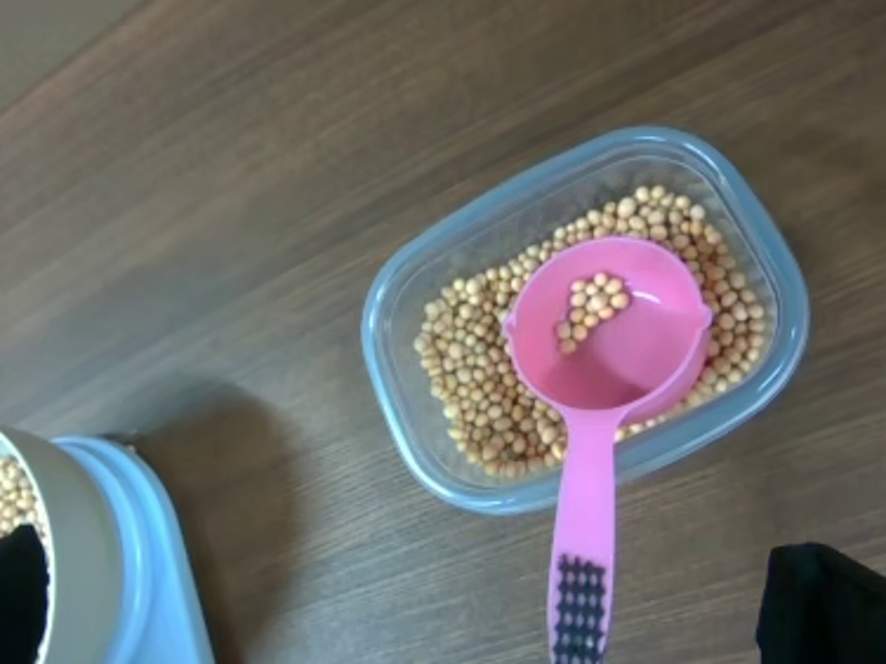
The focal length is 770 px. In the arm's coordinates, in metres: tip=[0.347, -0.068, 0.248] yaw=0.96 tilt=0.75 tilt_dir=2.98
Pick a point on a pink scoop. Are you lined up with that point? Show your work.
Pink scoop: pixel (625, 377)
Going straight down, the gripper lands at: (617, 516)
Gap right in the picture ≈ 0.000 m
Gap up in the picture ≈ 0.051 m
Picture right, in the arm's axes = (cos(yaw), sin(yaw)) = (cos(0.96), sin(0.96)) = (0.574, 0.819)
Picture up, in the arm's axes = (-sin(yaw), cos(yaw)) = (-0.819, 0.574)
Move = gap right × picture right + gap up × picture up = 0.000 × (0.574, 0.819) + 0.051 × (-0.819, 0.574) = (-0.042, 0.029) m
Target = tip + move = (0.347, -0.068) + (-0.042, 0.029) = (0.305, -0.039) m
Distance to move = √((-0.042)² + 0.029²) = 0.051 m
Lined up (within 0.02 m)? 0.051 ≥ 0.02, so no
